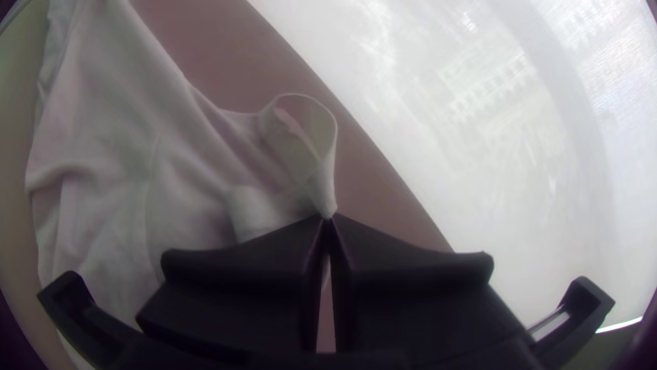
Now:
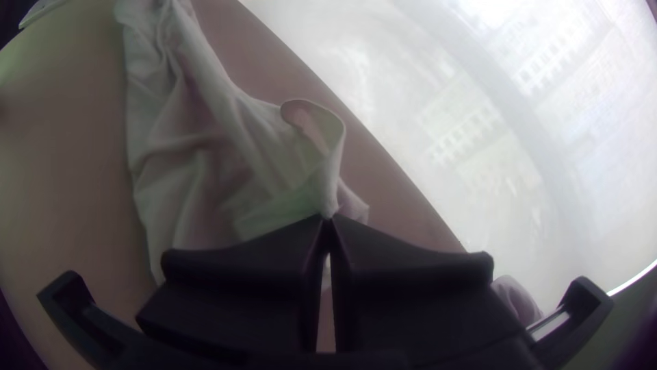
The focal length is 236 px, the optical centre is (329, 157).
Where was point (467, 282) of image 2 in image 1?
on the gripper
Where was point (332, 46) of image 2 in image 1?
out of view
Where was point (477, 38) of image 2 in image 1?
out of view
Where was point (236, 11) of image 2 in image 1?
out of view
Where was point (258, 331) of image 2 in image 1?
on the gripper
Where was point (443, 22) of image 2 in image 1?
out of view
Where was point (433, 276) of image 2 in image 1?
on the gripper
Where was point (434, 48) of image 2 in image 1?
out of view
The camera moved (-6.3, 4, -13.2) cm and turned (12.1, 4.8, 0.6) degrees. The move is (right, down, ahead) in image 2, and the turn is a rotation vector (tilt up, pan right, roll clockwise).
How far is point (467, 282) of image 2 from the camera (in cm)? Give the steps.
Match in image 1: it moves with the camera, so can't triangulate
Depth by eye ≈ 3.7 cm
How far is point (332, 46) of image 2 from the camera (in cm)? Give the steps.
Match in image 1: out of view, so can't triangulate
Depth by eye ≈ 55.2 cm
